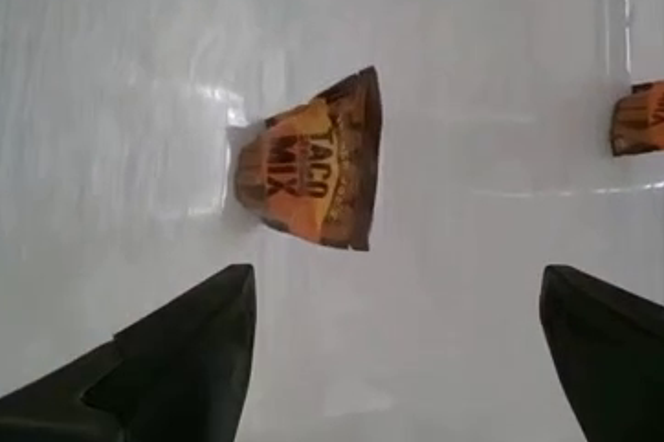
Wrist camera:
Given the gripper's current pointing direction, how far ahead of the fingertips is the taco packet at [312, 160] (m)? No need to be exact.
0.18m
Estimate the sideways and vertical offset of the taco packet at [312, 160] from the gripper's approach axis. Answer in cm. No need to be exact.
left 3cm; down 3cm
